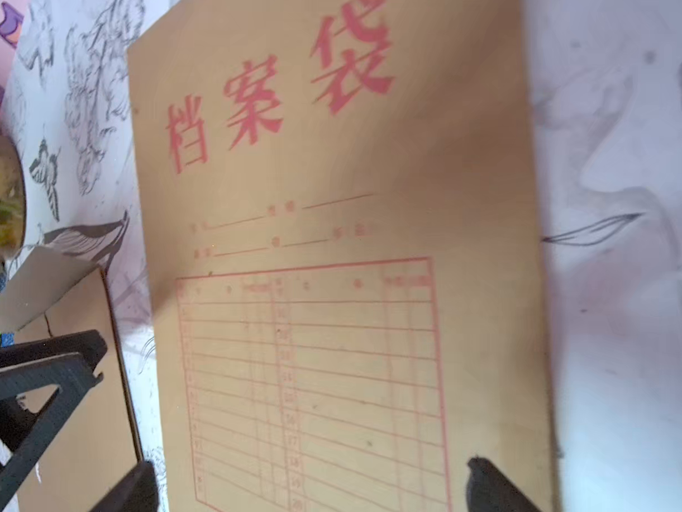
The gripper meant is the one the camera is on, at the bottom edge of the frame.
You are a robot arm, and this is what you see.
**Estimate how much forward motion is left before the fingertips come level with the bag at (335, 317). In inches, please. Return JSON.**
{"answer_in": 3}

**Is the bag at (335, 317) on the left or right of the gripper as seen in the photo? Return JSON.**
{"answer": "right"}

